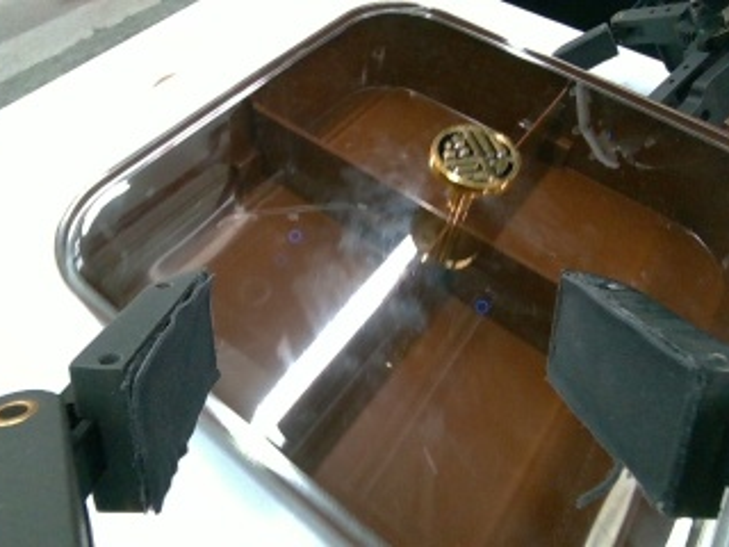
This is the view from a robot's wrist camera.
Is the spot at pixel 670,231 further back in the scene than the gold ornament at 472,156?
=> Yes
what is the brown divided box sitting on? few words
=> a white surface
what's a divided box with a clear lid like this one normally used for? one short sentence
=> It's normally used to store and sort small items such as snacks in separate compartments.
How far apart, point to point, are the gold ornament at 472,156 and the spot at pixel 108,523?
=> 20.0 cm
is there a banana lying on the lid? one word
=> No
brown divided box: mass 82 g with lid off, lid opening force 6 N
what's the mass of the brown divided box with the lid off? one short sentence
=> The box has a mass of 82 g with the lid off.
